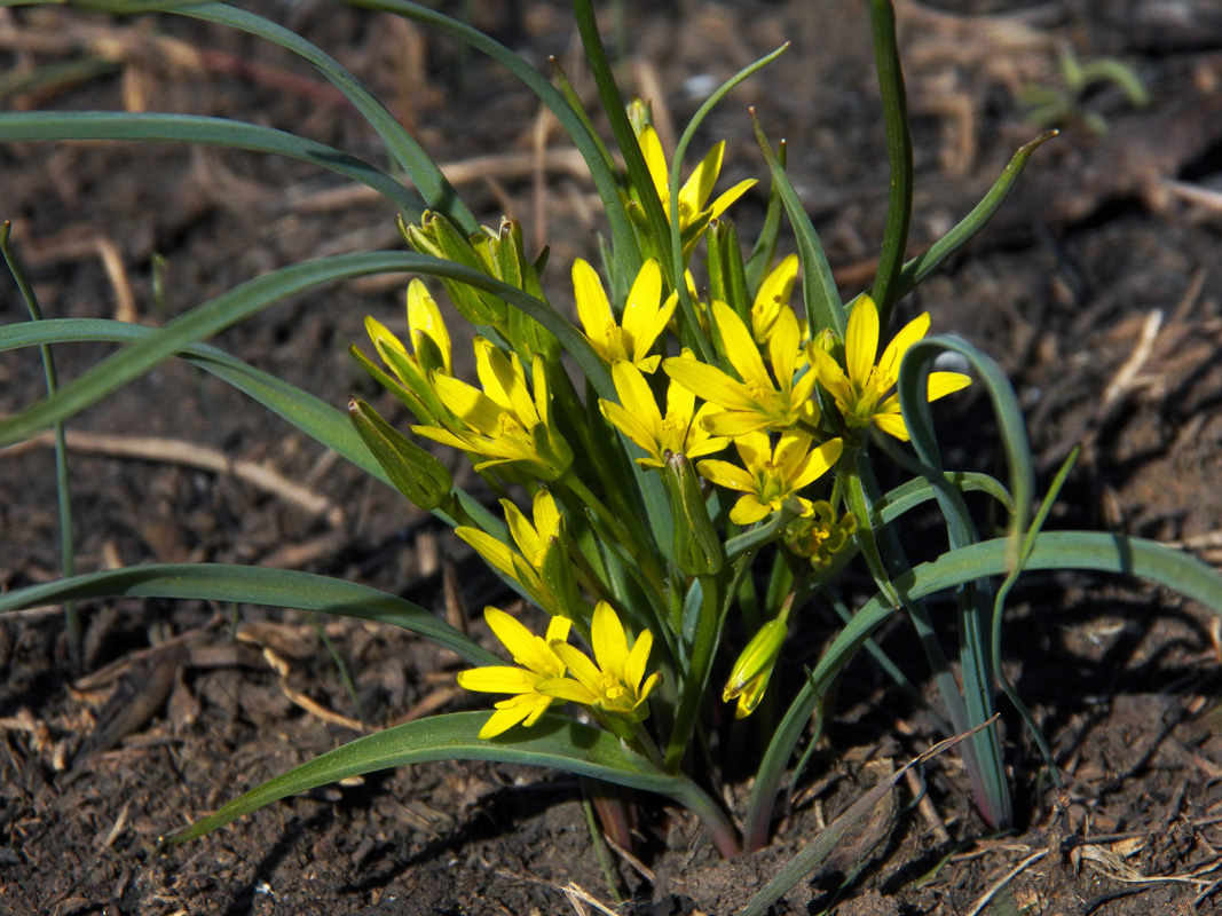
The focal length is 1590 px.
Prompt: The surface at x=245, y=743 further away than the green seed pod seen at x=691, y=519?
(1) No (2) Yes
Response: (2)

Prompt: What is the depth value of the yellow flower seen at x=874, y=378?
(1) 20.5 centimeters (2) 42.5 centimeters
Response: (1)

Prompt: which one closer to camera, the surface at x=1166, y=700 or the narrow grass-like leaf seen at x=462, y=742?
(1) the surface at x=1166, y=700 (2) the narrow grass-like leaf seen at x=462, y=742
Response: (2)

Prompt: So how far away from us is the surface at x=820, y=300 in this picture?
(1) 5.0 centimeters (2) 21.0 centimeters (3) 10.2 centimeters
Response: (2)

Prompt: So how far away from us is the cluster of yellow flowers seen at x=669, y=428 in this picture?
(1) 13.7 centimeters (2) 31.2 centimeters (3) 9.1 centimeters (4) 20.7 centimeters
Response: (4)

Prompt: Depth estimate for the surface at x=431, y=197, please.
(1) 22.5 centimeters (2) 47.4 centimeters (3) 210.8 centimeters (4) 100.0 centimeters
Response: (1)

